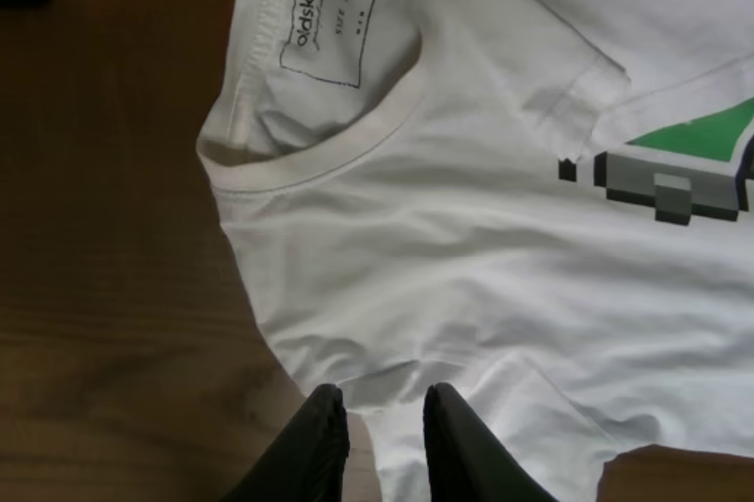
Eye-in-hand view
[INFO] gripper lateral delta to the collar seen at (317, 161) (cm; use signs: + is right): -3.0
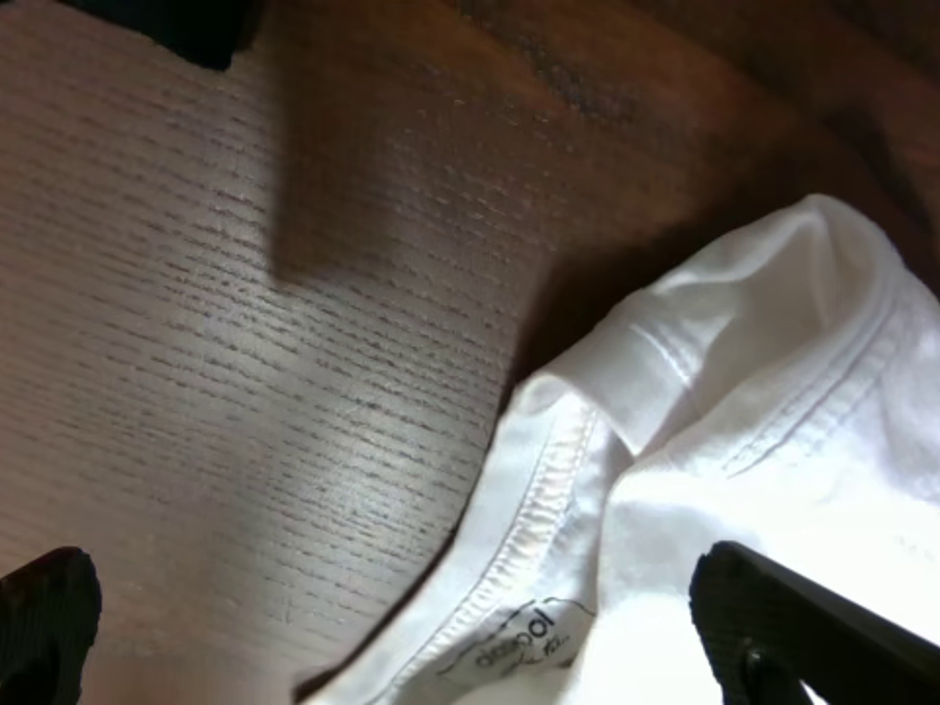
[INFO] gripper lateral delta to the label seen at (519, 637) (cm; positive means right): 3.5
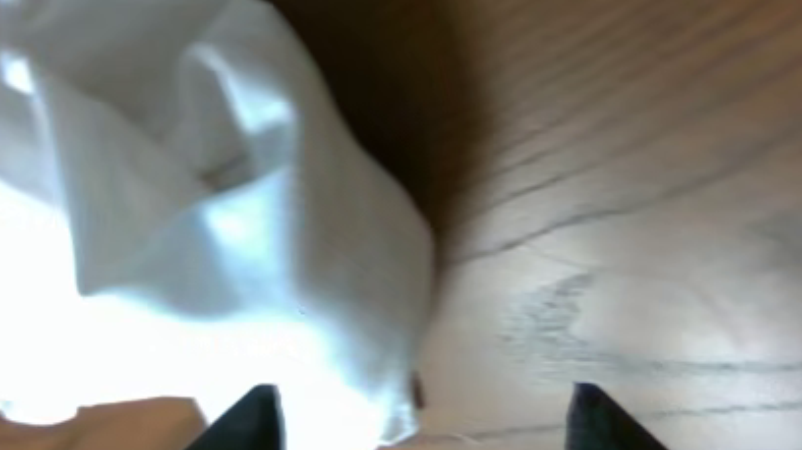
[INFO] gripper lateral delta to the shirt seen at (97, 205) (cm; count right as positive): -7.3
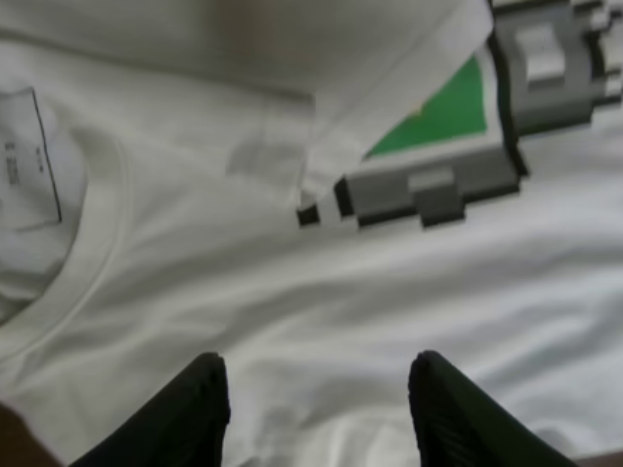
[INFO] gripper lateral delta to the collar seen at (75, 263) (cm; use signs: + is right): -10.4
